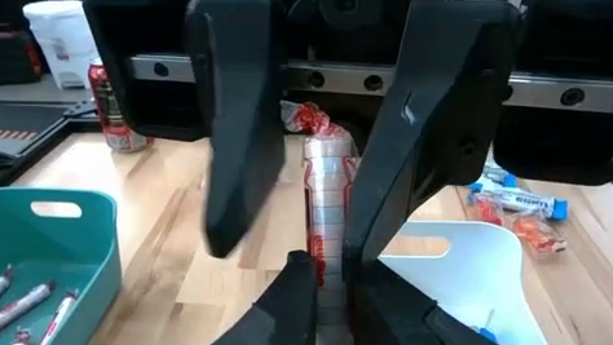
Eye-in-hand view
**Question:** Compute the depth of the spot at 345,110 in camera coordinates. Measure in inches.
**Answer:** 6.2

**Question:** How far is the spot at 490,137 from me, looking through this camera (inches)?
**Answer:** 5.1

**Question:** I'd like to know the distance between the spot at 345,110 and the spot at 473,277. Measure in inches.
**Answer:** 8.4

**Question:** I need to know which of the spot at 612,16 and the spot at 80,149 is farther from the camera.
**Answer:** spot at 80,149

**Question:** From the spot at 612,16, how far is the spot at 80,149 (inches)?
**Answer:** 24.2

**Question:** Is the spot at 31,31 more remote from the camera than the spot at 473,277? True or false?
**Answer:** True.

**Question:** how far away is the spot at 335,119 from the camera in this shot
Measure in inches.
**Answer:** 6.3

